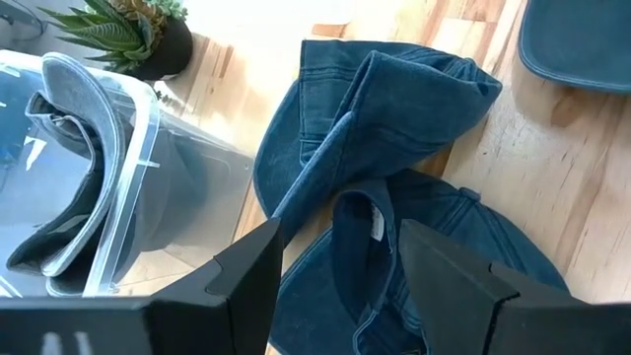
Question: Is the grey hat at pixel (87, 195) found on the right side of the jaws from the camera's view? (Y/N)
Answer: N

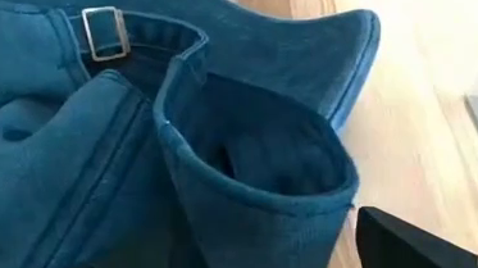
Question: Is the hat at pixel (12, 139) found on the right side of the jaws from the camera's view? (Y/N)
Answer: N

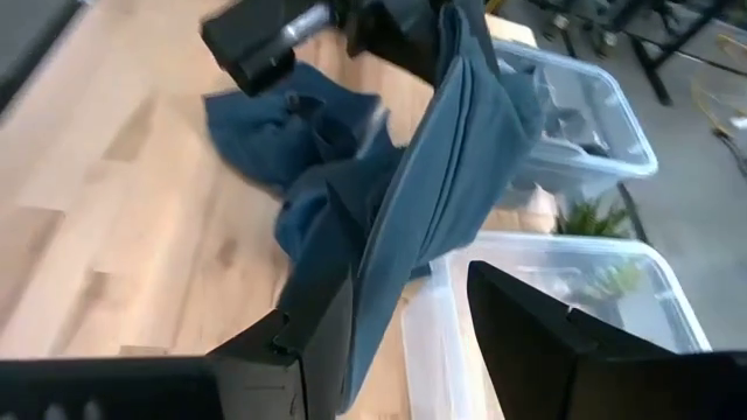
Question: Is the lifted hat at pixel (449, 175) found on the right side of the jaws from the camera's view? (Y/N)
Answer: Y

